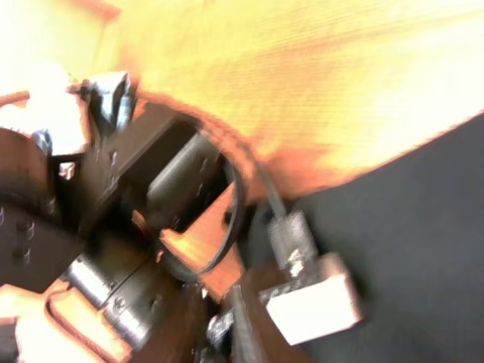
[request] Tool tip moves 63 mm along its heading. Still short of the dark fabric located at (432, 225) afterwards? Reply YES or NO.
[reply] YES
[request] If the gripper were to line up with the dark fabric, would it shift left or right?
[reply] right
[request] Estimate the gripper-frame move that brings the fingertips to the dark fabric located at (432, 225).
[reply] right: 118 mm, down: 26 mm, forward: 81 mm
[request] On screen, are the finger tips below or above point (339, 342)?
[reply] above
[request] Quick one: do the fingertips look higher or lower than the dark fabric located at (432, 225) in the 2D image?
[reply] lower
